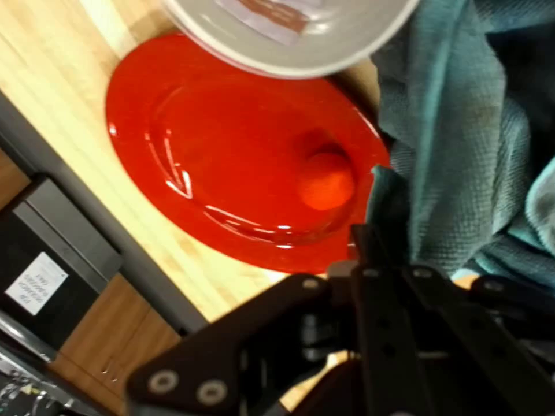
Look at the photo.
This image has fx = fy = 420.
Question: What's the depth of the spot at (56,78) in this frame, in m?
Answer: Roughly 0.395 metres from the viewpoint.

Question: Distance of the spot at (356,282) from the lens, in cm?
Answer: I'd say 11.9 centimetres.

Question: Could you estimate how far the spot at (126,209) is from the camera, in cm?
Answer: Depth: 52.0 centimetres.

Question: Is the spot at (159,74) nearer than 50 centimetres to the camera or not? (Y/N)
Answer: Y

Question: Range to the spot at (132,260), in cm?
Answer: Somewhere near 299.3 centimetres.

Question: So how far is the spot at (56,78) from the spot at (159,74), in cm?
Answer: About 13.7 centimetres apart.

